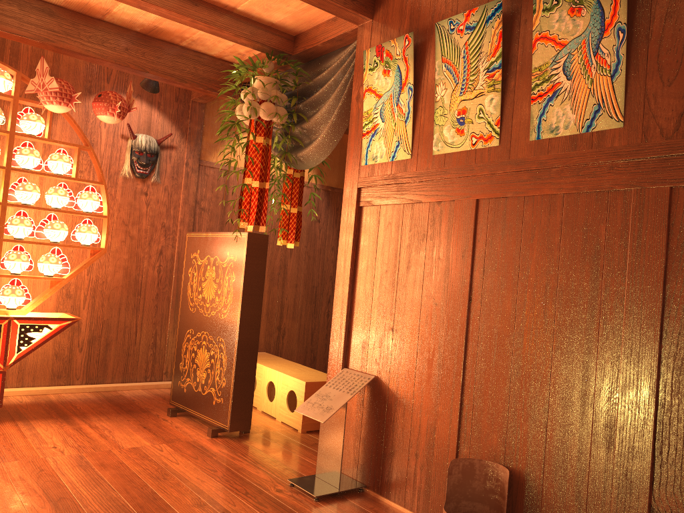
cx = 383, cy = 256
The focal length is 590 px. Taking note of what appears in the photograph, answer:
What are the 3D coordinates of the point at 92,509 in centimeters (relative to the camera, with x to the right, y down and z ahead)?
(-119, 103, 241)

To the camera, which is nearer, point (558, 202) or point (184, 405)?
point (558, 202)

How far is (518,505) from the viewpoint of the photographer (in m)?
2.22

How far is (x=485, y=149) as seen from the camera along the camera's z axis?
2.47 metres

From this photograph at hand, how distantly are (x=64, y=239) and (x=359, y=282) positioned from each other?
87.7 inches

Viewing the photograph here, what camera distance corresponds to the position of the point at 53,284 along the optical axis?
384 centimetres

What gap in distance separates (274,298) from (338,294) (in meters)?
2.56

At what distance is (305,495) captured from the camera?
275cm

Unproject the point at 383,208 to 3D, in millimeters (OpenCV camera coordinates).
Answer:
(-1, -241, 2976)

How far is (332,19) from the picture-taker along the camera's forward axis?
3.44 meters

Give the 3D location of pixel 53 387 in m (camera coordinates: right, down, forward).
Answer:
(-2.43, 0.96, 4.34)

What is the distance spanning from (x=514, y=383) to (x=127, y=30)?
3.35 m

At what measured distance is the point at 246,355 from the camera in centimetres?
358

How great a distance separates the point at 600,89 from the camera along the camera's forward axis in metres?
2.08

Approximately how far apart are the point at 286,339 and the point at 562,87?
4084mm

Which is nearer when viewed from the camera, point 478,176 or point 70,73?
point 478,176

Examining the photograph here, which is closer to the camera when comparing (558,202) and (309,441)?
(558,202)

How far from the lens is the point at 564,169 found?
7.17 ft

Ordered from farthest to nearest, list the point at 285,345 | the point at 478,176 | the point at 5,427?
1. the point at 285,345
2. the point at 5,427
3. the point at 478,176

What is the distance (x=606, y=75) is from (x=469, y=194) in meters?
0.72

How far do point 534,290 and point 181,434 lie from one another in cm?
242

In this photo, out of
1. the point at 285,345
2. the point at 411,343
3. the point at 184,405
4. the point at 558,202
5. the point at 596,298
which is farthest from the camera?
the point at 285,345

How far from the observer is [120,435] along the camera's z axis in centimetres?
344
